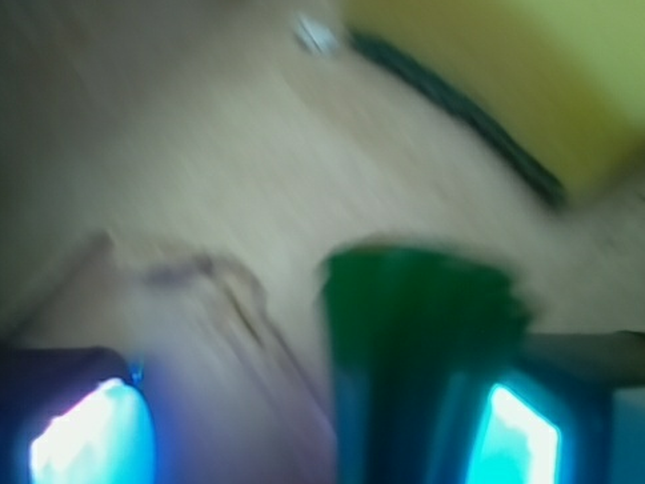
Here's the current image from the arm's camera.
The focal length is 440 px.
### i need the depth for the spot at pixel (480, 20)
about 6.2 cm

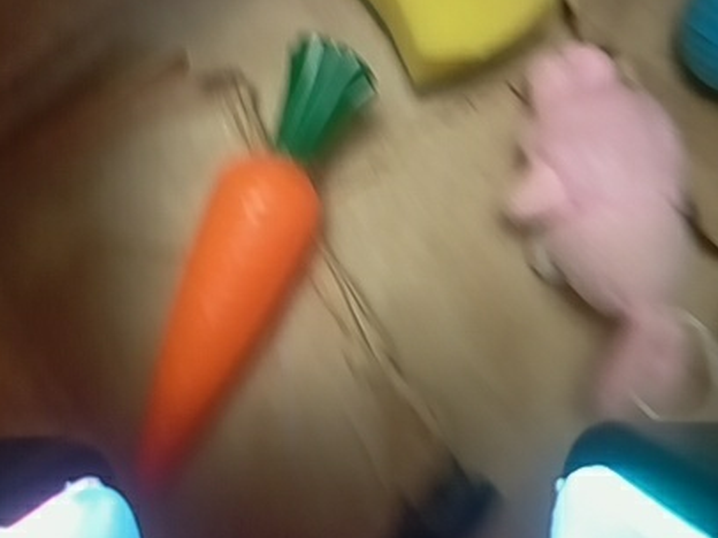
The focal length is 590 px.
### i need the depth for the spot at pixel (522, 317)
about 17.9 cm

